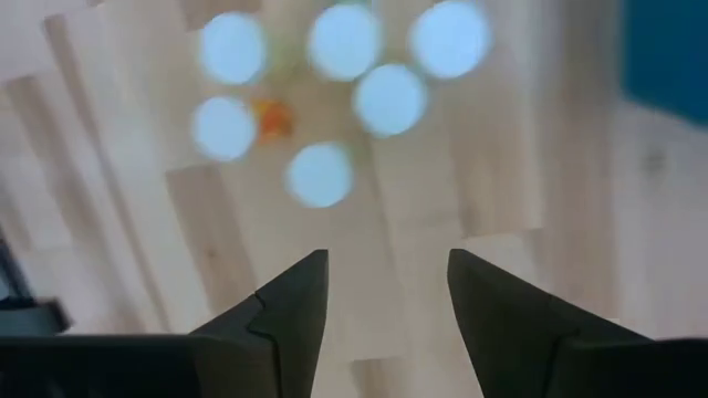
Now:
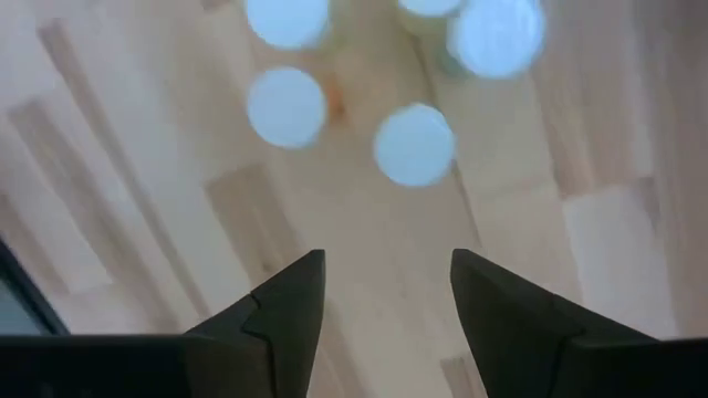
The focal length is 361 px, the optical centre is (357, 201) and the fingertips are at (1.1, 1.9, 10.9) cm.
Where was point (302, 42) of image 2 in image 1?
[243, 80]
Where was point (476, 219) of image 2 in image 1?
[392, 242]
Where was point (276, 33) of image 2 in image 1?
[226, 71]
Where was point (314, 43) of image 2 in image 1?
[252, 82]
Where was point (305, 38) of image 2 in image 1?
[246, 77]
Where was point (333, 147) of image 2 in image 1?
[270, 161]
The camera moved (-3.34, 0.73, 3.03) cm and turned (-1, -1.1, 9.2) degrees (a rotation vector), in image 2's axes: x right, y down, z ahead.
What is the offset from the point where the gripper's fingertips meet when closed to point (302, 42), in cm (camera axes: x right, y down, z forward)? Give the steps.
Same point in image 1: (243, 80)
Lens distortion: small
With the camera's turn undone = (243, 80) rotated by (1, 1.1, -9.2) degrees = (232, 93)
Parallax in x = 232 - 302 = -70 px
Pixels from centre = 232 - 357 = -125 px
Depth = (focal length * move right - pixels from centre * move ahead) / parallax = (361 * (-3.34) - (-125) * 3.03) / (-70) = (-1205.74 - (-378.75)) / (-70) = -826.99 / (-70) = 11.8 cm
Right of the camera = (x - centre x) * depth / focal length = (302 - 357) * 11.8 / 361 = -1.8 cm
Down from the camera = (y - centre y) * depth / focal length = (42 - 201) * 11.8 / 361 = -5.2 cm
Offset = (right, down, depth) - fingertips = (-1.8, -5.2, 11.8) - (1.1, 1.9, 10.9) = (-2.9, -7.1, 0.9) cm
Would the fingertips close on that exact spot? no
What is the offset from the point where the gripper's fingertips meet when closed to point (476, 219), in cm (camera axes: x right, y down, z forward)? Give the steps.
Same point in image 1: (392, 242)
Lens distortion: small
With the camera's turn undone = (392, 242) rotated by (1, 1.1, -9.2) degrees = (405, 229)
Parallax in x = 405 - 476 = -71 px
Pixels from centre = 405 - 357 = 48 px
Depth = (focal length * move right - pixels from centre * move ahead) / parallax = (361 * (-3.34) - 48 * 3.03) / (-71) = (-1205.74 - 145.44) / (-71) = -1351.18 / (-71) = 19.0 cm
Right of the camera = (x - centre x) * depth / focal length = (476 - 357) * 19.0 / 361 = 6.3 cm
Down from the camera = (y - centre y) * depth / focal length = (219 - 201) * 19.0 / 361 = 0.9 cm
Offset = (right, down, depth) - fingertips = (6.3, 0.9, 19.0) - (1.1, 1.9, 10.9) = (5.2, -1.0, 8.1) cm
Would the fingertips close on that exact spot? no
